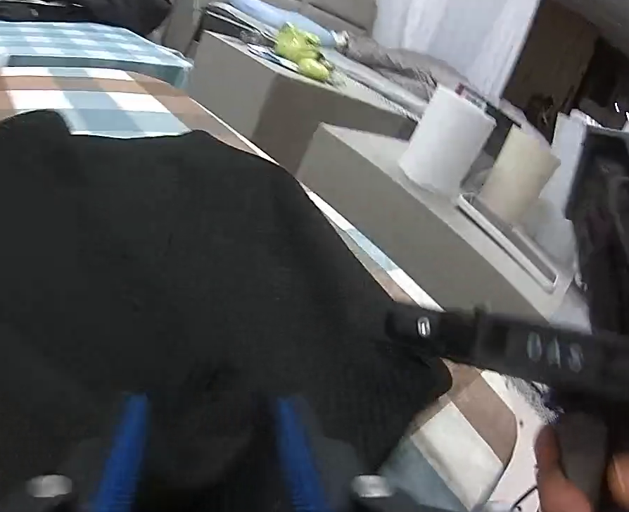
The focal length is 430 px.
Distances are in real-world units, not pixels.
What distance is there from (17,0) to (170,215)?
5.311ft

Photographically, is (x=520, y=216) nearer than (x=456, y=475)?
No

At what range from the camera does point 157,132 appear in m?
0.455

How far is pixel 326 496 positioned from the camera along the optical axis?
0.082m

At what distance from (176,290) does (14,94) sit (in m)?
0.391

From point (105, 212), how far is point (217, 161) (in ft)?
0.427

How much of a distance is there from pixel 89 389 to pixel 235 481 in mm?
77

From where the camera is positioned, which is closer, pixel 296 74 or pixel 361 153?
pixel 361 153

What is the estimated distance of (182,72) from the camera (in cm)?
114.0

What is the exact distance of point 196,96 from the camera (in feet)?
3.587

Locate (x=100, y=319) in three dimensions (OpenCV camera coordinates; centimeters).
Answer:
(-10.8, 3.2, 19.9)

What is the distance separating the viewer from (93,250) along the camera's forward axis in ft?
0.760

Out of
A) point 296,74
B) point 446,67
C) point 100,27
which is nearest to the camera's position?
point 296,74

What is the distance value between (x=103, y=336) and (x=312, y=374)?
11.5 cm

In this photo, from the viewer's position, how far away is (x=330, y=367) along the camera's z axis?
245mm

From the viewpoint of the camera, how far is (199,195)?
322mm

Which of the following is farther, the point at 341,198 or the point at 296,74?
the point at 296,74

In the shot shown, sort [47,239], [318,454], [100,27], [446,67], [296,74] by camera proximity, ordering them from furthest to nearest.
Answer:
[446,67]
[100,27]
[296,74]
[47,239]
[318,454]

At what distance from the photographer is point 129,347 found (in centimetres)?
19.5

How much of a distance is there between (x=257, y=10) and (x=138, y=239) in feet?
9.441

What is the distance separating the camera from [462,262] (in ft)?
1.647

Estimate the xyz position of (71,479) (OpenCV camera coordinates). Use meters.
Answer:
(-0.048, 0.046, 0.069)

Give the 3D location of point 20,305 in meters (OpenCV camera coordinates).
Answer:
(-0.145, 0.023, 0.179)
